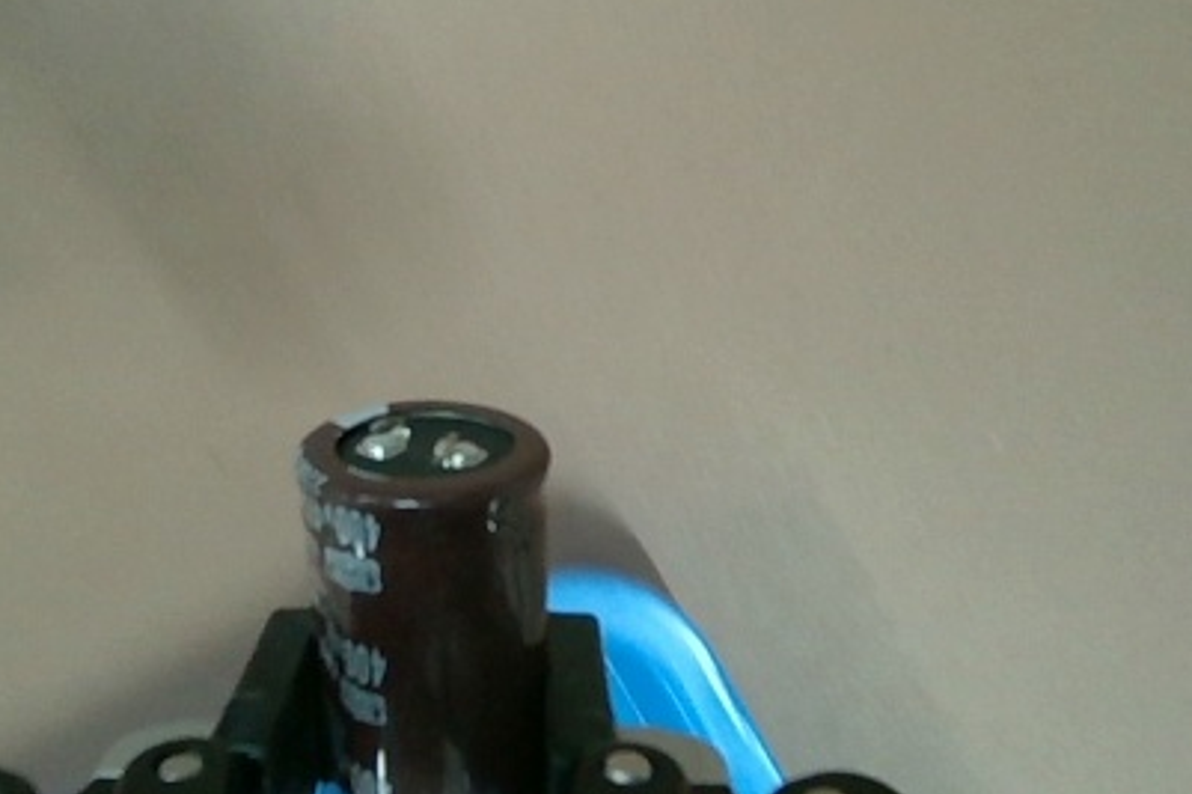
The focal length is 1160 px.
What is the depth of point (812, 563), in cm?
28.9
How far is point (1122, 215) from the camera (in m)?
0.284
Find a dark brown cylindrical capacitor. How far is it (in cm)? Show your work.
Position in the image: (426, 700)
Opposite edges: (325, 678), (545, 678)
Size in pixels = 545 - 325 = 220 px
Real size ≈ 2.7 cm
Distance = focal length * real size / size in pixels = 1160 * 2.7 / 220 = 14.2 cm
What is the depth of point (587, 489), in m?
0.286
